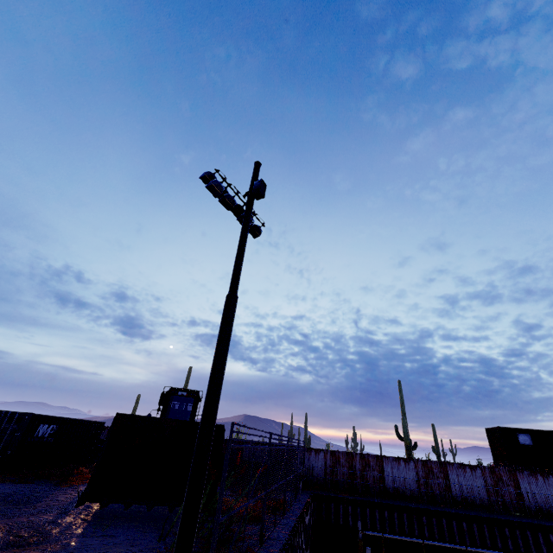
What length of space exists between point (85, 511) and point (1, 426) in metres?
8.92

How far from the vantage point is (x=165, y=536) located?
710 centimetres

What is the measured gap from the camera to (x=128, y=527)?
7.75 m

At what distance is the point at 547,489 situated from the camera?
1688cm

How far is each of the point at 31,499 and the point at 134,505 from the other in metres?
3.60

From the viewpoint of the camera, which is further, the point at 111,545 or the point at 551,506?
the point at 551,506

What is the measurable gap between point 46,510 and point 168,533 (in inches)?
184

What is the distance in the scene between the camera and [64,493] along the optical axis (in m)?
10.7

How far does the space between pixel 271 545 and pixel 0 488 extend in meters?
10.7

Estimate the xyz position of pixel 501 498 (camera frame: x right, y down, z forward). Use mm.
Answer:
(13865, 13652, 17031)

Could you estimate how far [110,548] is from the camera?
630 centimetres

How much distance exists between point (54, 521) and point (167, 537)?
3.13 meters

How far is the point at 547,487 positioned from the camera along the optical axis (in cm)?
1692

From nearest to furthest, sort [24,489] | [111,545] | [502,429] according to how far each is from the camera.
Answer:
1. [111,545]
2. [24,489]
3. [502,429]

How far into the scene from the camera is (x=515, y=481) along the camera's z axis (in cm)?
1730

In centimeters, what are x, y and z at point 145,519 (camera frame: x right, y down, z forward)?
(-406, 754, 857)

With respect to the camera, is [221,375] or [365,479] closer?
[221,375]

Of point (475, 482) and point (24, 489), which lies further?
point (475, 482)

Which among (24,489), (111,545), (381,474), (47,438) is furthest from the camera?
(381,474)

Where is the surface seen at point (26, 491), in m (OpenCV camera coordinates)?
(-9.53, 8.18, 10.53)

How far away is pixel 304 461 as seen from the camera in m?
18.2

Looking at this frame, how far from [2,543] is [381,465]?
775 inches

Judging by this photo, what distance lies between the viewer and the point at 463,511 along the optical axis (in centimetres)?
1611
